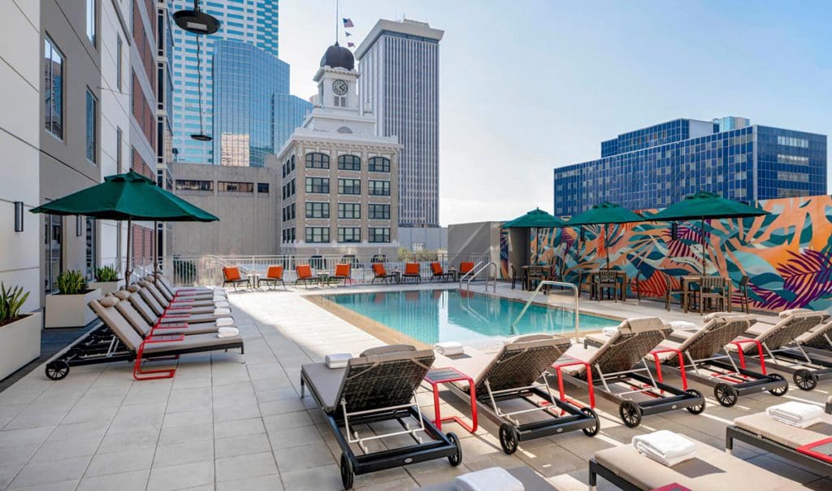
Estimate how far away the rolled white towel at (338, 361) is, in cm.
510.9
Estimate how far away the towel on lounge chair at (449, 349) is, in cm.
551.2
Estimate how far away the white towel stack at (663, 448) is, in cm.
279.9
